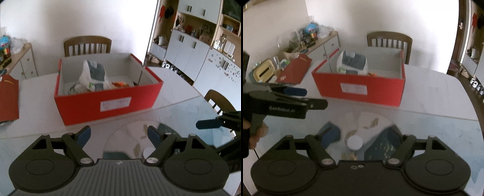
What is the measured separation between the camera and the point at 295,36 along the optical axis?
0.801m

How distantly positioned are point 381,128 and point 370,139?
4.7 centimetres

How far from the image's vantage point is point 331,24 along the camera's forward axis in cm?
100.1

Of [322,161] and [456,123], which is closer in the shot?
[322,161]

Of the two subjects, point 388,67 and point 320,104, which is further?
point 388,67

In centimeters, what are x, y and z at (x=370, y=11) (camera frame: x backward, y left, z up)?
(-82.0, -8.6, 88.4)

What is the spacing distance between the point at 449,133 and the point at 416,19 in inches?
40.91

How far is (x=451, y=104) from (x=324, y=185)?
1.466 ft

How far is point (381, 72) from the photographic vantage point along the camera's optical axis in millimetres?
468

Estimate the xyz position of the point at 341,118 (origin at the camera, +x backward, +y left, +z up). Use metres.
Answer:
(-0.331, 0.057, -0.046)

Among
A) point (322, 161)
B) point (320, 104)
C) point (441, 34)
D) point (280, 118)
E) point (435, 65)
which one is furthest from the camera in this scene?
point (435, 65)

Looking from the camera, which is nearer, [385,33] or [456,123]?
[456,123]

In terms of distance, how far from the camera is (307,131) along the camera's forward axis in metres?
0.308

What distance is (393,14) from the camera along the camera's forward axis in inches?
30.76

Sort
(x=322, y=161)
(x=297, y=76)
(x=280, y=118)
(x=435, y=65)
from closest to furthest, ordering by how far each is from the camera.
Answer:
(x=322, y=161), (x=280, y=118), (x=297, y=76), (x=435, y=65)

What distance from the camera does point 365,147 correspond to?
0.263 m

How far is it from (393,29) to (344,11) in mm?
537

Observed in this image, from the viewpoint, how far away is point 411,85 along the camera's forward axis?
1.320 feet

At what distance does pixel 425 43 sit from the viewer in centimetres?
89.4

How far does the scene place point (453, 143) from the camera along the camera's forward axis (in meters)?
0.225

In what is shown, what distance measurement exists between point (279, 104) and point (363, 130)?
22.8 cm

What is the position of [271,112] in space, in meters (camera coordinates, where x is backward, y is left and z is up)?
(-0.103, 0.107, -0.011)

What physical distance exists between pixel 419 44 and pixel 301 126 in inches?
47.26
